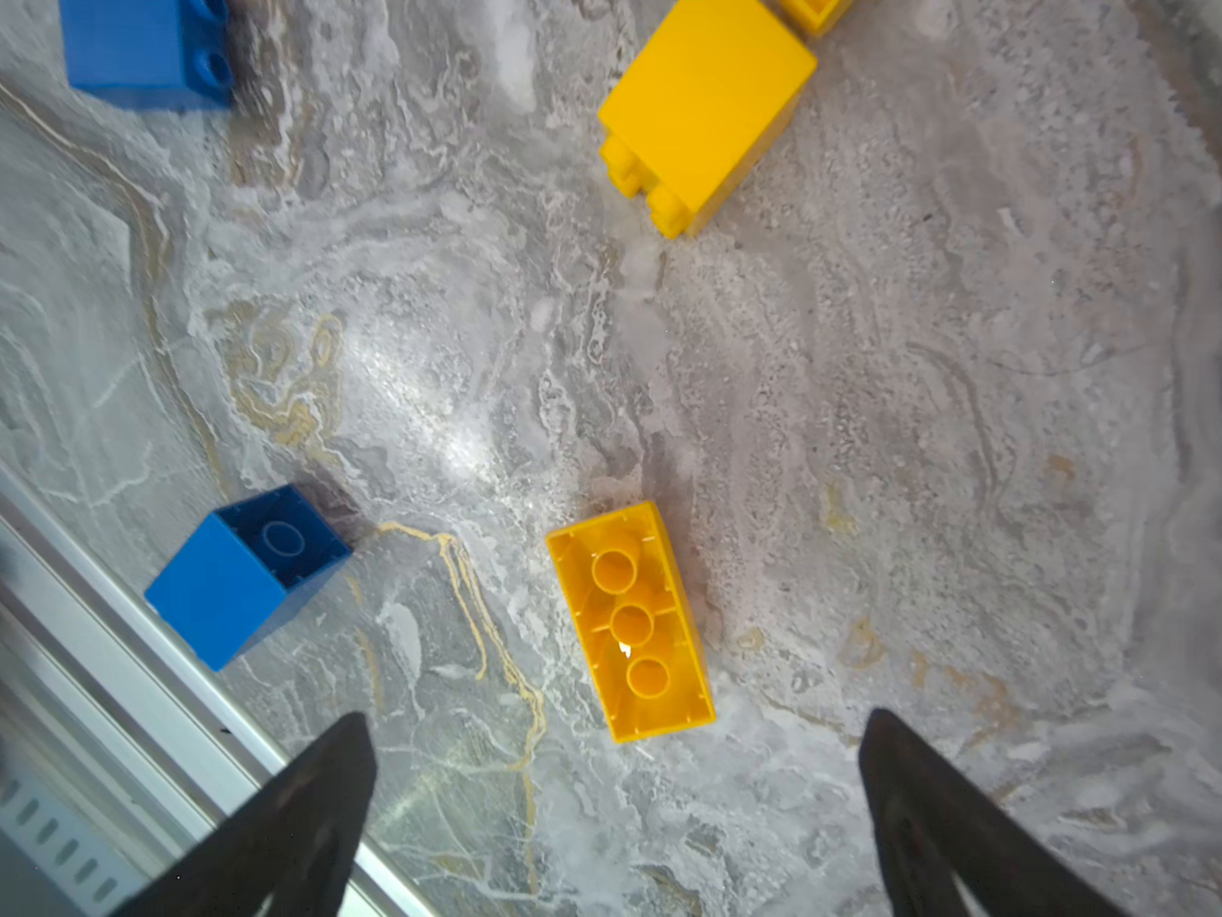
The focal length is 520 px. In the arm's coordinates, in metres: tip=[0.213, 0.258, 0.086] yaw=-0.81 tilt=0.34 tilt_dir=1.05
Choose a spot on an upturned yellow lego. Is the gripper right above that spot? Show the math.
Upturned yellow lego: pixel (629, 627)
Where the gripper would land: (631, 607)
Error right in the image: about -0.001 m
Error up in the image: about -0.006 m
Image right, in the arm's axes = (cos(yaw), sin(yaw)) = (cos(-0.81), sin(-0.81)) = (0.689, -0.724)
Image up, in the arm's axes = (-sin(yaw), cos(yaw)) = (0.724, 0.689)
Move = error right * image right + error up * image up = -0.001 * (0.689, -0.724) + (-0.006) * (0.724, 0.689) = (-0.005, -0.003) m
Target = tip + move = (0.213, 0.258) + (-0.005, -0.003) = (0.208, 0.255) m
Length of the move = sqrt((-0.005)^2 + (-0.003)^2) = 0.006 m
Lined up (within 0.02 m)? 0.006 < 0.02, so yes
